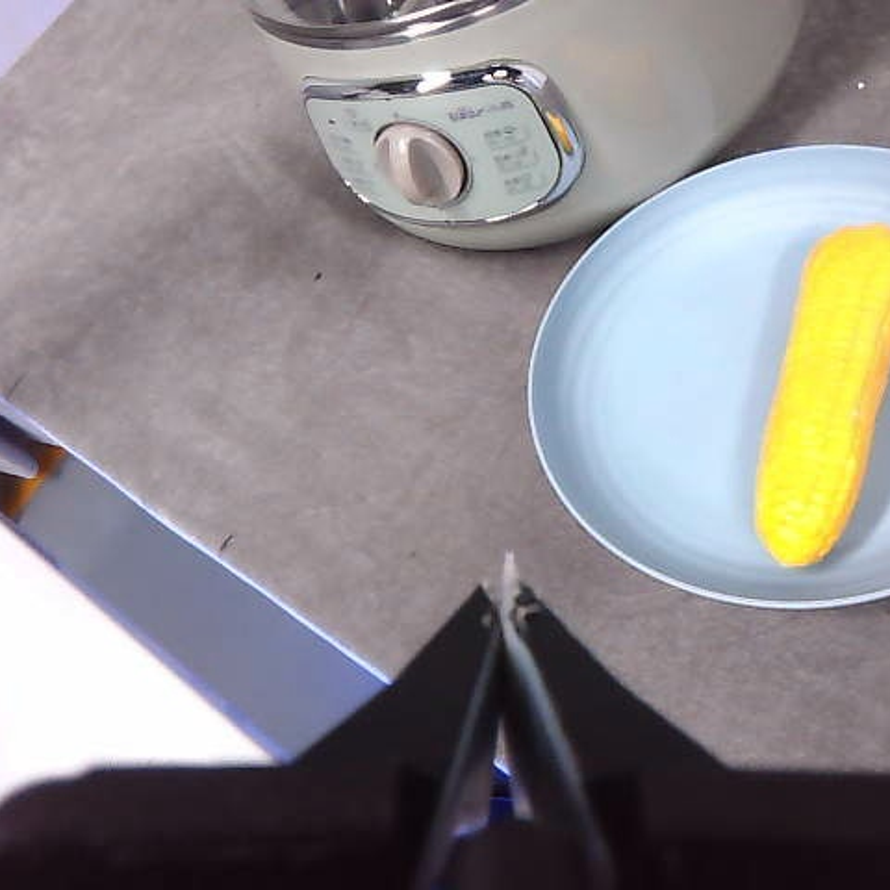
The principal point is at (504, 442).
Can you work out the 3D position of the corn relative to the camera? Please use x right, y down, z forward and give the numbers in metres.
(0.113, -0.018, 0.285)
